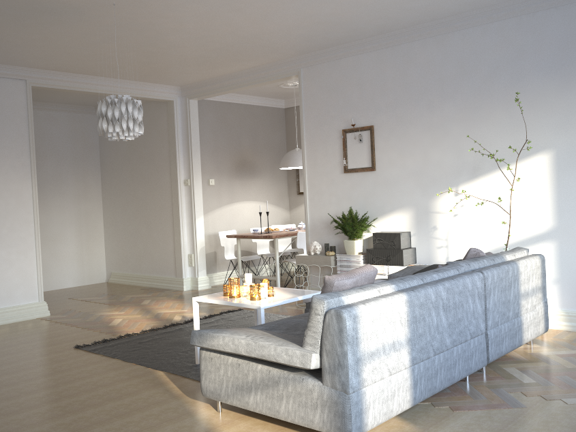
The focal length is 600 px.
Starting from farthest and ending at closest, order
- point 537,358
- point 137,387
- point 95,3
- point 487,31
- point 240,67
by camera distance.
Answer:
point 240,67, point 487,31, point 95,3, point 537,358, point 137,387

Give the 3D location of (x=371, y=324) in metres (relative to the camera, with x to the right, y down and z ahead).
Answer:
(0.40, 0.52, 2.91)

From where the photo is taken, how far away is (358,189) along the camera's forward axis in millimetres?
6431

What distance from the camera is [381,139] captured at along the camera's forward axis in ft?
20.4

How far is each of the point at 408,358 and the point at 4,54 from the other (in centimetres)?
506

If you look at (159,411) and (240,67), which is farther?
(240,67)

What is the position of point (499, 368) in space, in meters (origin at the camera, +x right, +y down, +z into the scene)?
(1.42, 1.02, 4.10)

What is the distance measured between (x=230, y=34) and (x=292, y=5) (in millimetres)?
957

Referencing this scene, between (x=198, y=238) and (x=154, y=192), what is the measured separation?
100 cm

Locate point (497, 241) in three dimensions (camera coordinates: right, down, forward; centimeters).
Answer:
(187, 23, 547)

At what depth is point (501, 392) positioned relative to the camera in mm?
3635

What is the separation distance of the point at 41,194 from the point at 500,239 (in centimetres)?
649

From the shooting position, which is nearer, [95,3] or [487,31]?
[95,3]

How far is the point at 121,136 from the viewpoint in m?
4.60

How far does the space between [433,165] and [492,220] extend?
769 mm

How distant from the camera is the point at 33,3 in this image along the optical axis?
4.54m

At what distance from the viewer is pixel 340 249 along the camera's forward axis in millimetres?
6634

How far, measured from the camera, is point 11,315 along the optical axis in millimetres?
6469

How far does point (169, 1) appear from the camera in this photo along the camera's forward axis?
468 cm

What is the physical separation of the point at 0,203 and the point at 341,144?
374 centimetres

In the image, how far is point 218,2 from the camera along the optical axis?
4.76 metres

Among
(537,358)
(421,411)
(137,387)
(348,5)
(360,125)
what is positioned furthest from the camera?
(360,125)

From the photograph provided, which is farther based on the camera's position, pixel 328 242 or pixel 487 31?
pixel 328 242
